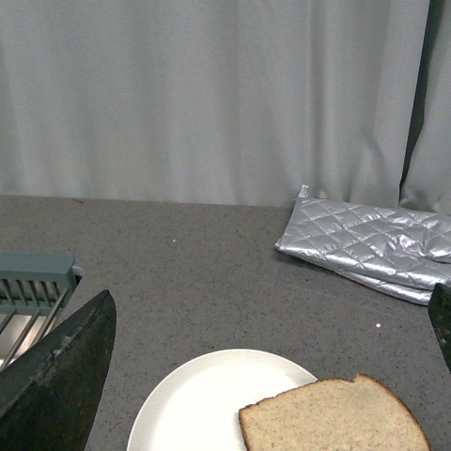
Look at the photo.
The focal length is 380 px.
Operator: In the frame, are the gripper jaws left or right of the bread?
Robot: left
Operator: Getting the plate located at [190, 412] to the bread means moving it which way on screen, right or left?
Robot: right
Operator: If the gripper travels 9 cm the way it's pointing, do its fingertips stop short of the point level with the bread?
Robot: yes
Operator: Considering only vertical motion in the image, which direction moves the gripper away from the plate located at [190, 412]?
Robot: up
